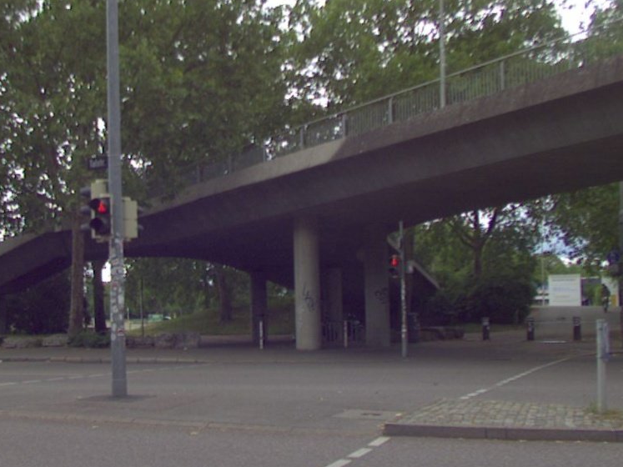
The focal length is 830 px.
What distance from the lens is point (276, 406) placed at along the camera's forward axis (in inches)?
443

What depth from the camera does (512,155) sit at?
2150cm

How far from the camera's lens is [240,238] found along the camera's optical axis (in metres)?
30.6

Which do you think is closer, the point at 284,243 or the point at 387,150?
the point at 387,150

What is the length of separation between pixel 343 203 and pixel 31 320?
20.9 metres

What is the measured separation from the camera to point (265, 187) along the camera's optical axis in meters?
26.1

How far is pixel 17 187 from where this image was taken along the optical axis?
81.0 feet

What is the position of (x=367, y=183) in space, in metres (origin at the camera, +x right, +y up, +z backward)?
(1.47, 1.33, -24.14)

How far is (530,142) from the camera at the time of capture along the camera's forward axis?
828 inches

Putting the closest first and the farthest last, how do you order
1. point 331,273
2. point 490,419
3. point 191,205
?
point 490,419
point 191,205
point 331,273

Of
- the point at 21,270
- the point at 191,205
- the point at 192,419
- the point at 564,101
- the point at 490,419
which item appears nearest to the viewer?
the point at 490,419

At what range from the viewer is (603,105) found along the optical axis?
19.6 m

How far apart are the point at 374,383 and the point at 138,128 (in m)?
10.5

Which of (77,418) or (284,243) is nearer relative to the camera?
(77,418)

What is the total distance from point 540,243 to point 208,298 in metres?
25.8

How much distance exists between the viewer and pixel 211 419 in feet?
33.0

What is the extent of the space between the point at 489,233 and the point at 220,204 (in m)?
26.7

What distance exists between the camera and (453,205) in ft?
90.3

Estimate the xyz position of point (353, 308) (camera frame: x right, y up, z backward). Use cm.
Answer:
(275, -524, -6034)

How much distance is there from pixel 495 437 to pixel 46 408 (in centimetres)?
585

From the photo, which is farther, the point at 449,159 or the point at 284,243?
the point at 284,243

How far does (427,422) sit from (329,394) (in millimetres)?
4499

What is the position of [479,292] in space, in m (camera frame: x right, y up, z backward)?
(9.75, -3.49, -52.54)
